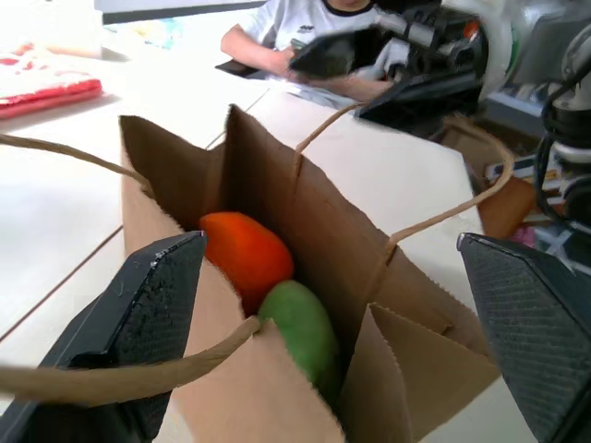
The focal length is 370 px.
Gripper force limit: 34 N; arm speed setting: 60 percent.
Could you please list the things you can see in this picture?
I can see a brown paper bag with rope-like handles, a rounded orange-red item, a rounded green item, dark gripper fingers, a red item on a white table, a seated person and some robotic equipment.
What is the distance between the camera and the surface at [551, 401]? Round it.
6 cm.
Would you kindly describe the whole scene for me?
An open brown paper bag stands on a white surface between two dark gripper fingers, with a rounded orange-red item and a rounded green item inside. Behind it, a person in a white top is seated at the table near some robotic equipment with cables. A red item lies on the table at the left.
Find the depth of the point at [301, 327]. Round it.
18 cm.
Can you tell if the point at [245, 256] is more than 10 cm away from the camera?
Yes.
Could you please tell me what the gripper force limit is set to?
34 N
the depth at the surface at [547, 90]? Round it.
28 cm.
